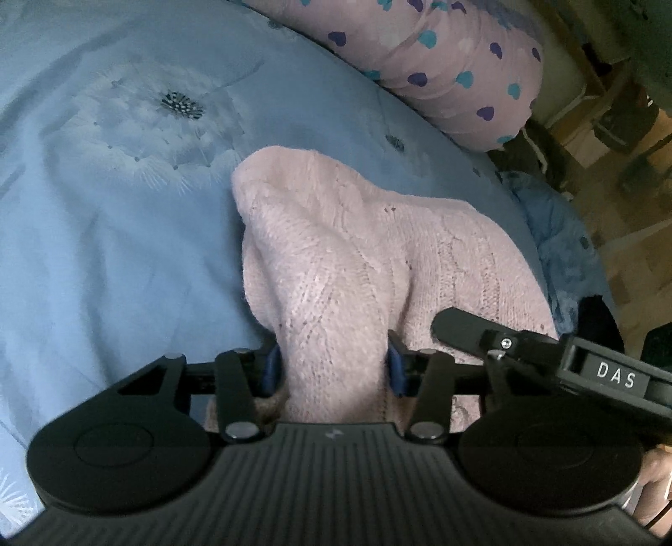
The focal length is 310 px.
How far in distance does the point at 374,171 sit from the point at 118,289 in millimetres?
324

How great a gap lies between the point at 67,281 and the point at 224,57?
0.34 meters

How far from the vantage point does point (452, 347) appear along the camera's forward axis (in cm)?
16.4

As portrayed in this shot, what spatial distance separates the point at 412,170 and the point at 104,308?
0.45 metres

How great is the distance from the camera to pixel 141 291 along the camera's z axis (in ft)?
0.48

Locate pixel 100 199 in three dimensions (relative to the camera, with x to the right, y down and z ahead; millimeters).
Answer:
(-147, -40, 153)

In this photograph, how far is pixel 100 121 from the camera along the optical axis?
0.17 metres

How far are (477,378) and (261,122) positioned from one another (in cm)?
29.8

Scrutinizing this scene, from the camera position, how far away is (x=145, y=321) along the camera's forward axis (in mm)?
142

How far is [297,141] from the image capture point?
12.38 inches

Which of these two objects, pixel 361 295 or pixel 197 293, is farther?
pixel 197 293

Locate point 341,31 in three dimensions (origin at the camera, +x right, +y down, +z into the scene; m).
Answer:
(0.011, -0.459, 0.499)

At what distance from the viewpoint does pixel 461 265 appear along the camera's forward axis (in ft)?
0.60

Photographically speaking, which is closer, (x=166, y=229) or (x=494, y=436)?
(x=494, y=436)

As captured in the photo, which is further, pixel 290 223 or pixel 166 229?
pixel 166 229

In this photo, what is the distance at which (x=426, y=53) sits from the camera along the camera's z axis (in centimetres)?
51.8

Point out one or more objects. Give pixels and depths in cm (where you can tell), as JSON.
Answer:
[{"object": "pale pink cable-knit garment", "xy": [370, 252]}, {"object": "blue bed sheet", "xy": [105, 252], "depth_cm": 14.3}]

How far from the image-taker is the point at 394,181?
0.41 metres
